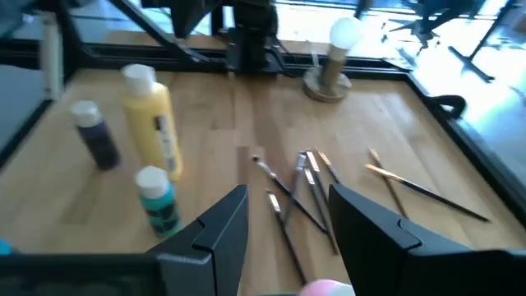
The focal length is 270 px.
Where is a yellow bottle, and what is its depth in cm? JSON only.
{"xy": [146, 104], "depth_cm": 27.7}
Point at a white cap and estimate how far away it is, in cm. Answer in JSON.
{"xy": [140, 73], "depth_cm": 26.5}
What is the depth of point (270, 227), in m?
0.342
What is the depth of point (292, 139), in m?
0.460
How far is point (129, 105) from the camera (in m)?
0.274
